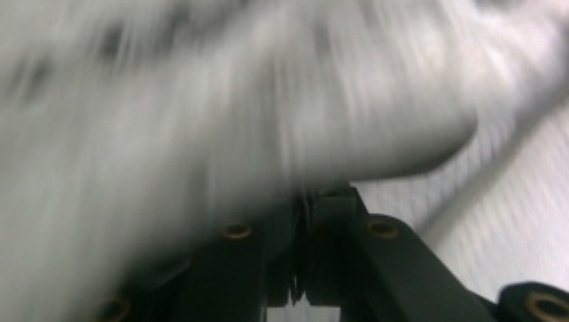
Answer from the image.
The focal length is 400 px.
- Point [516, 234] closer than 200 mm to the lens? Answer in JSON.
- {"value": true}
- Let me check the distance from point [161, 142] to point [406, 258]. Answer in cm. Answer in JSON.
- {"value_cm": 9.2}
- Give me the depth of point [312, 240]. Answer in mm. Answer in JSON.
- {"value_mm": 80}
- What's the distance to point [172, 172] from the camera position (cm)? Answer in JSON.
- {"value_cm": 12.3}
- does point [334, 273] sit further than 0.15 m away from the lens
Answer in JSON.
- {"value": false}
